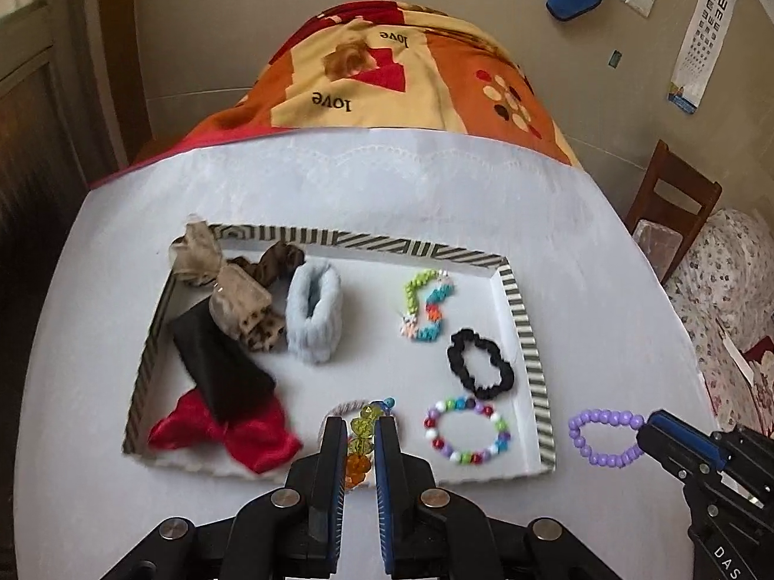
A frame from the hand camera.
(1) Which side of the black scrunchie at pixel (465, 336) would I tap, left or right as seen in the image, to move it farther from the red bow?
Solution: left
(2) If a robot told to pick up whichever of the black scrunchie at pixel (465, 336) or the red bow is on the right grabbed the wrong one, which did it grab?
Solution: the red bow
